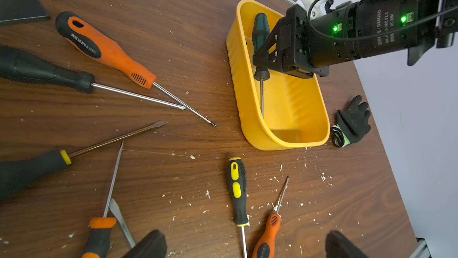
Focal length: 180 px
Taking horizontal pixel position as a number rising toward the right, does the big orange screwdriver at 95,44 score higher than the small orange screwdriver at 263,254? No
Which side of the big orange screwdriver at 95,44 would I tap, right or left as seen in the image, to move it closer to the small orange screwdriver at 263,254? Left
